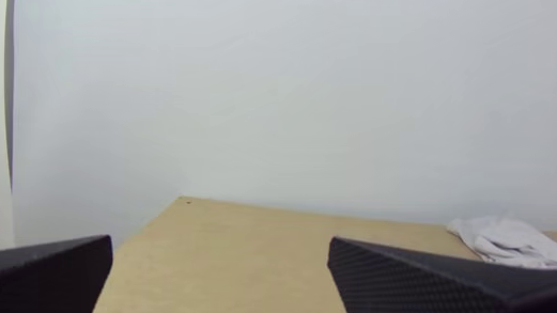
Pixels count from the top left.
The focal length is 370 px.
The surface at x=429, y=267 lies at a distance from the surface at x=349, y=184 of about 51.4 centimeters.
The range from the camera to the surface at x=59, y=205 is 62.9 centimeters.
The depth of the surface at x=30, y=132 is 60.5 centimeters.
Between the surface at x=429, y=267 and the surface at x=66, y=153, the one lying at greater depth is the surface at x=66, y=153.
